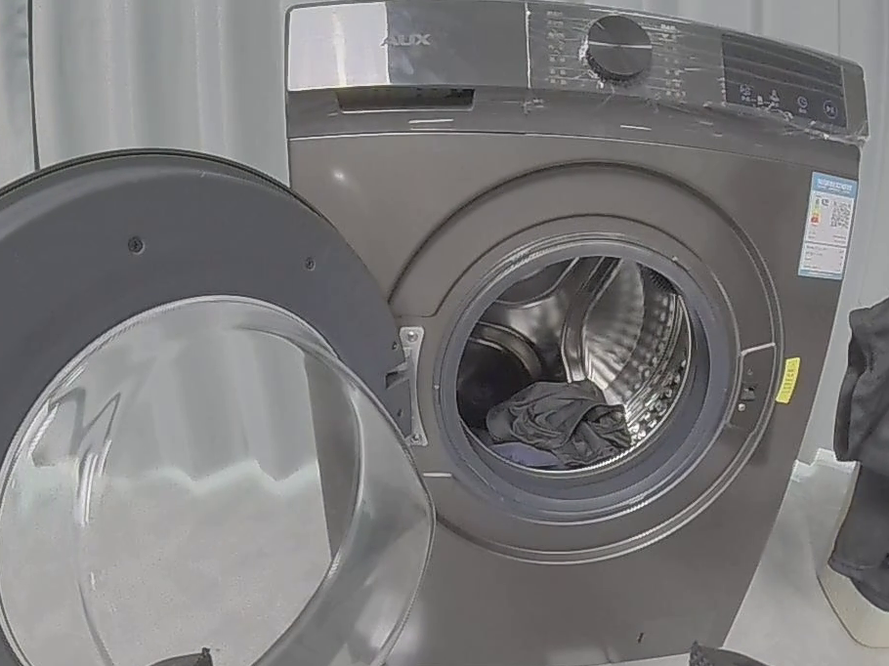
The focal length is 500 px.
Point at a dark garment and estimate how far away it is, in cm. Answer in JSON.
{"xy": [568, 422], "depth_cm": 68.9}
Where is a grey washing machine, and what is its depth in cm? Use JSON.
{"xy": [607, 198], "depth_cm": 45.8}
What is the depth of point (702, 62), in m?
0.389
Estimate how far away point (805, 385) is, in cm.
52.9
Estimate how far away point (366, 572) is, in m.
0.412
